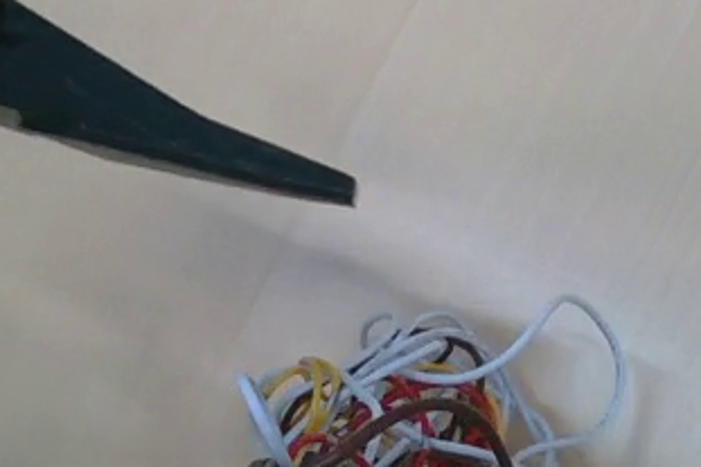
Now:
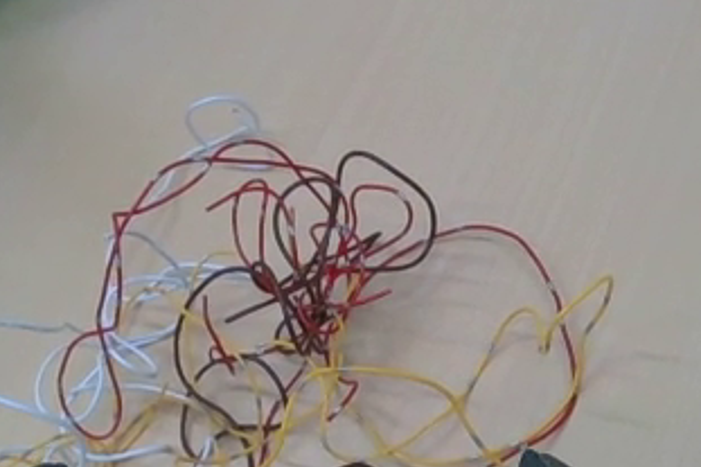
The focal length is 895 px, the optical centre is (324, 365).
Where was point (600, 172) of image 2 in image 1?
out of view
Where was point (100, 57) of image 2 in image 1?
out of view
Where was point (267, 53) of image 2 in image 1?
out of view
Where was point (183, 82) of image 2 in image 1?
out of view
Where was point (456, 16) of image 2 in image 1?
out of view
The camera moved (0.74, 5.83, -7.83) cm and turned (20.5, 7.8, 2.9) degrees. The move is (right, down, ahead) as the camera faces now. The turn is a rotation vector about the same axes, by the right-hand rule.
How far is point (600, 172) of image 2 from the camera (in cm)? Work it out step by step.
Same point in image 1: out of view, so can't triangulate
Depth: about 31.3 cm
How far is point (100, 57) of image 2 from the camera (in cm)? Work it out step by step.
Same point in image 1: out of view, so can't triangulate
Depth: about 50.3 cm
